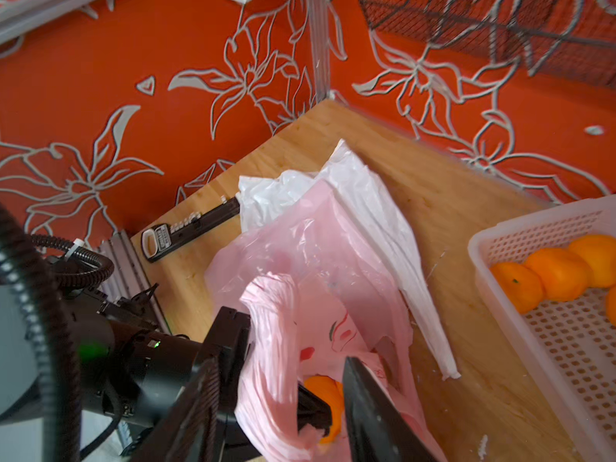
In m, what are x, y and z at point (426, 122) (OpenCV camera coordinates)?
(0.294, -0.257, 0.683)

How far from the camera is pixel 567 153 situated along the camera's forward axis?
51.7cm

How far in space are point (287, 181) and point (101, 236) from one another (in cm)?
50.1

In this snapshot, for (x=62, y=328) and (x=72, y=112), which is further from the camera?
(x=72, y=112)

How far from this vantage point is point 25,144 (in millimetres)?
432

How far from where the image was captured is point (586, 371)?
40.9 cm

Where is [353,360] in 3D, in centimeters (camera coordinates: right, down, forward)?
(1.6, 4.4, 9.7)

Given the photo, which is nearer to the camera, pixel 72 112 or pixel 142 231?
pixel 72 112

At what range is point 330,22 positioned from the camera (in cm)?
71.6

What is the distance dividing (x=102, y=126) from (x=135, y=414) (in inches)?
22.20

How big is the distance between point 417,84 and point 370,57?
0.483 feet

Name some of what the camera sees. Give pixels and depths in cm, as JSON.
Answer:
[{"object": "pink plastic bag", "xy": [305, 247], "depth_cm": 51.4}, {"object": "white plastic bag", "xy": [360, 191], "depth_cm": 54.2}]

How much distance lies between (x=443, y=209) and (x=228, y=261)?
47.0cm

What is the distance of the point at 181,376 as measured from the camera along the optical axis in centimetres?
17.7

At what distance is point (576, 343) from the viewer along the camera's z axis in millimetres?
427

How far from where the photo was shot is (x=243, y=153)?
0.802 m

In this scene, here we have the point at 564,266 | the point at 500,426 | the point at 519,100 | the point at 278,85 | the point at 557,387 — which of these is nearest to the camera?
the point at 557,387

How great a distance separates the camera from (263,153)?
2.455ft
